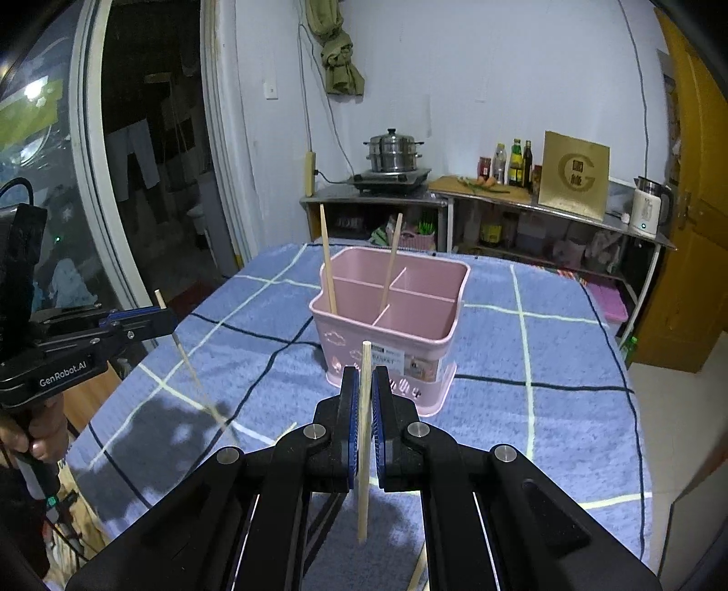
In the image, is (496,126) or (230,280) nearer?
(230,280)

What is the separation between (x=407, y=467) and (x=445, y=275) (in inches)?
9.66

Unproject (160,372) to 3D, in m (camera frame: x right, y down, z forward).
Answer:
(-0.330, 0.110, 0.361)

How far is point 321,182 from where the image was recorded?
1443 mm

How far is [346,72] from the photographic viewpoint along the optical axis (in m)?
1.19

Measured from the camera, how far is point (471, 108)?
1.13 metres

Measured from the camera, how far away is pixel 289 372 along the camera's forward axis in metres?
0.35

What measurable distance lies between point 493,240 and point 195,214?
2.40m

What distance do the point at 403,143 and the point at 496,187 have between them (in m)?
0.47

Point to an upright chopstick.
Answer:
(363, 455)

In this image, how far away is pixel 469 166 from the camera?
131.7 cm

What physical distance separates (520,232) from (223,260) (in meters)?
1.97

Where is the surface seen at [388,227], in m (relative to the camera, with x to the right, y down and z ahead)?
(0.124, -0.371, 1.298)

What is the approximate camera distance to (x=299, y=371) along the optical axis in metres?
0.35

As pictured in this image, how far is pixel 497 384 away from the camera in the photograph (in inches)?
11.82

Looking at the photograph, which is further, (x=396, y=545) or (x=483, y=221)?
(x=483, y=221)

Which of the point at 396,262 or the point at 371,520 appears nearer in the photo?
the point at 371,520

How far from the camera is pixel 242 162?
1030 mm
